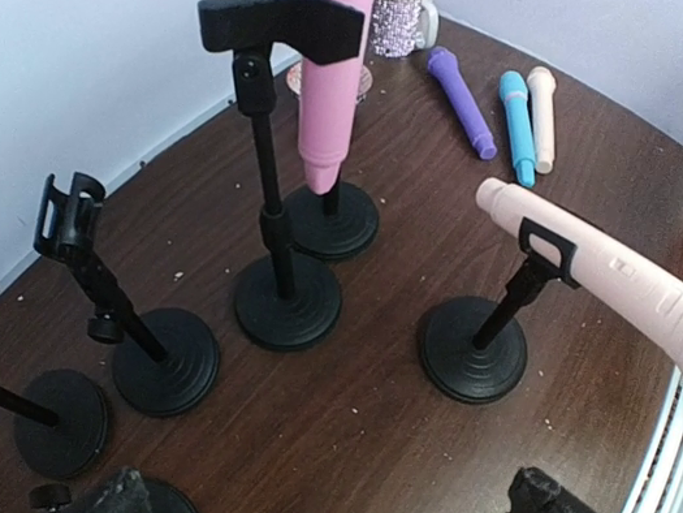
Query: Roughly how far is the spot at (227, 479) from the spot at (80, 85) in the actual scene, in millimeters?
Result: I get 466 millimeters.
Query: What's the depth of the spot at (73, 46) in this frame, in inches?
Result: Depth: 15.6 inches.
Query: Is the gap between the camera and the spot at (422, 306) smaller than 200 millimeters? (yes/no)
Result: No.
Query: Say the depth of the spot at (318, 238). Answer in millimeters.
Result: It's about 468 millimeters away.
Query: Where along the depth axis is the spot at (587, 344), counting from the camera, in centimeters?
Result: Its depth is about 42.5 centimeters.
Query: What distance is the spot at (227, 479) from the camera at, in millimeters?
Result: Close to 345 millimeters.
